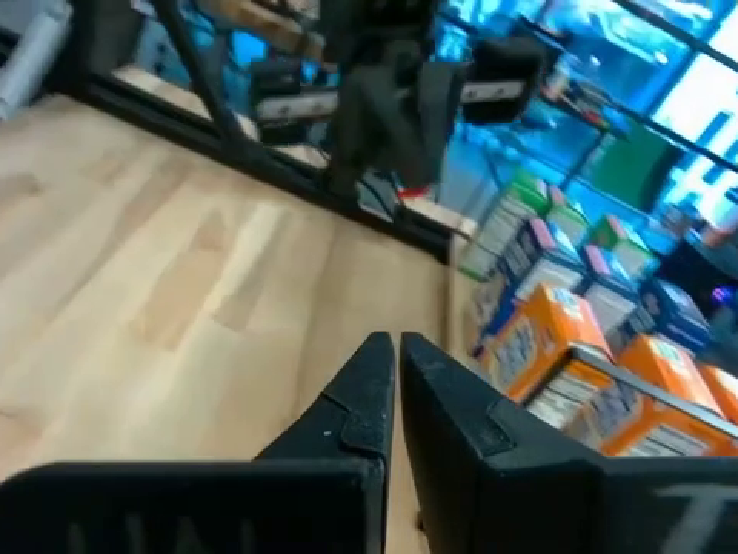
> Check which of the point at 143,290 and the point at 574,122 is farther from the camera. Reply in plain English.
That would be the point at 574,122.
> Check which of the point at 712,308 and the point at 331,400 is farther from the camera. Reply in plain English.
That would be the point at 712,308.
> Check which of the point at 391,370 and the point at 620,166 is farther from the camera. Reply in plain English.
That would be the point at 620,166.
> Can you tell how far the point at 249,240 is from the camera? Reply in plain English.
It's about 537 mm away.
